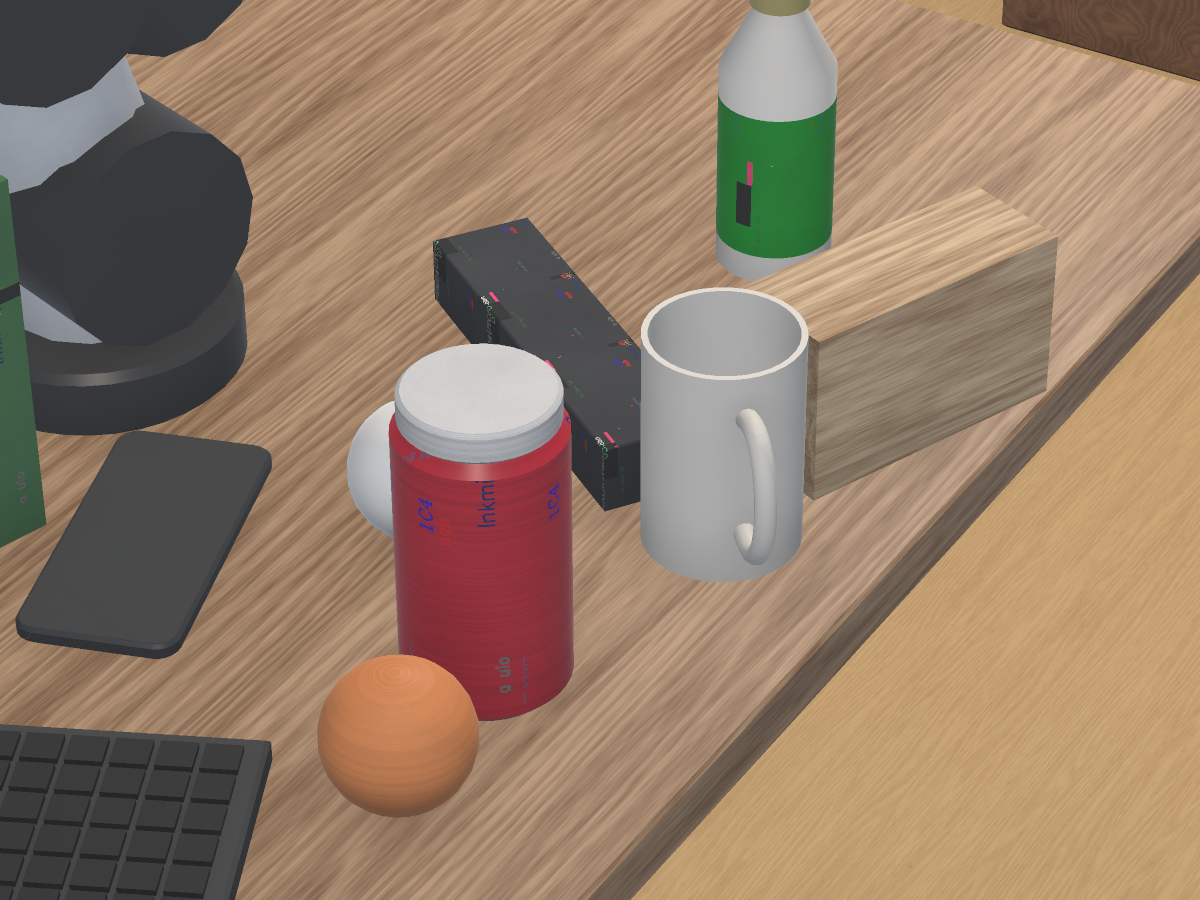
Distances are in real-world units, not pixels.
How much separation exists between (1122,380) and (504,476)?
166.6 centimetres

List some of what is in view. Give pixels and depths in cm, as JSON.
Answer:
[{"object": "ball", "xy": [398, 735], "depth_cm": 151.1}, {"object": "box", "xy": [560, 328], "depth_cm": 178.8}]

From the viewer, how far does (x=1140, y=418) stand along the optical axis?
10.093ft

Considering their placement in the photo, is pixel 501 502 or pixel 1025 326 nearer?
pixel 501 502

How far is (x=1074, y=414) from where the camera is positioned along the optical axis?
3081 millimetres

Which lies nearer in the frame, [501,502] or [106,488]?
[501,502]

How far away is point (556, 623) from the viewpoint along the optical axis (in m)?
1.59

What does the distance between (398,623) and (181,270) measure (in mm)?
250

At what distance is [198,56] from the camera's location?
207.6cm

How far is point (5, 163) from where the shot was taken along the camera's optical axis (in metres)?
1.72

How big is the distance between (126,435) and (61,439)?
0.113ft

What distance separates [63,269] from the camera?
1.71 m

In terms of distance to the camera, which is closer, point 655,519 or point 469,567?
point 469,567

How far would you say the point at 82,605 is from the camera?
1.66 metres

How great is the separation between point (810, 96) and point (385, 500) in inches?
12.52

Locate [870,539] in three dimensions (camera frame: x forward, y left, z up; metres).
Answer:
(1.709, -0.123, -0.041)

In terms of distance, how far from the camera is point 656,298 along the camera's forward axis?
1874mm

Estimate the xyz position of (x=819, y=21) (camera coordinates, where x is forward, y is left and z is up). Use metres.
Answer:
(2.105, -0.123, 0.240)
